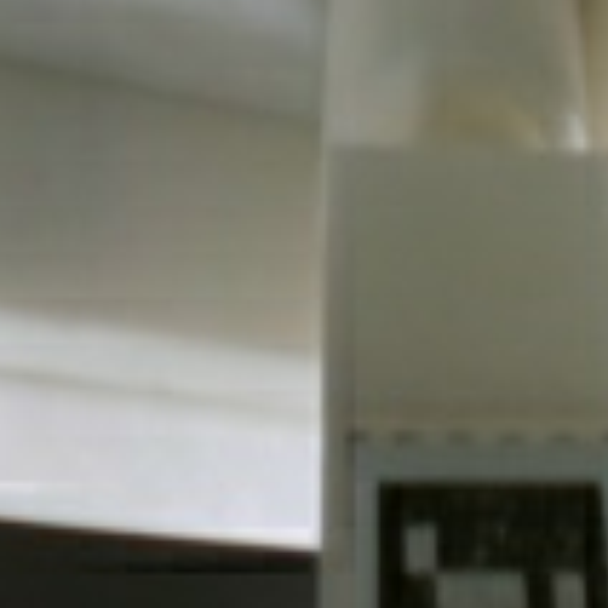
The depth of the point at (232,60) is 0.131 m.
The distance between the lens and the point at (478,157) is 0.089 m.
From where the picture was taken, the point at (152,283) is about 0.125 m away.
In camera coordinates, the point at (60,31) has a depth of 0.132 m.
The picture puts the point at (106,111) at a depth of 0.135 m.
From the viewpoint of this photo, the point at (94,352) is 0.124 m away.
